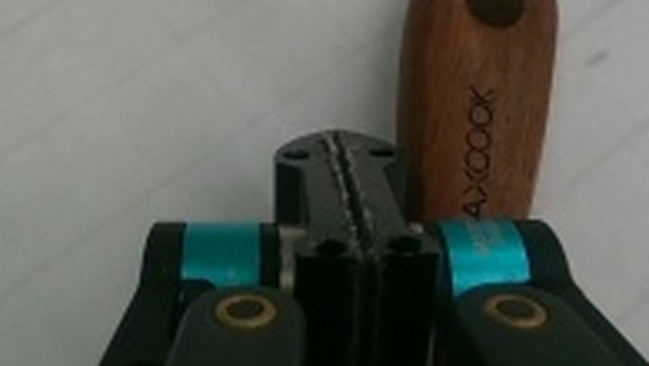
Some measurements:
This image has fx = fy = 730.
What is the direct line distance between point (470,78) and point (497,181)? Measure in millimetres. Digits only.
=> 21
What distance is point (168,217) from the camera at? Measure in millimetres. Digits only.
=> 111
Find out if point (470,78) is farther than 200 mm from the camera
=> nope
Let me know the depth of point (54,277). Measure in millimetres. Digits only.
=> 106
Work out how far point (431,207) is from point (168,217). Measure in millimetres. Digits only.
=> 41
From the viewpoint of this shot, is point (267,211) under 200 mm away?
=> yep
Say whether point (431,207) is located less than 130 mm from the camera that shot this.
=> yep
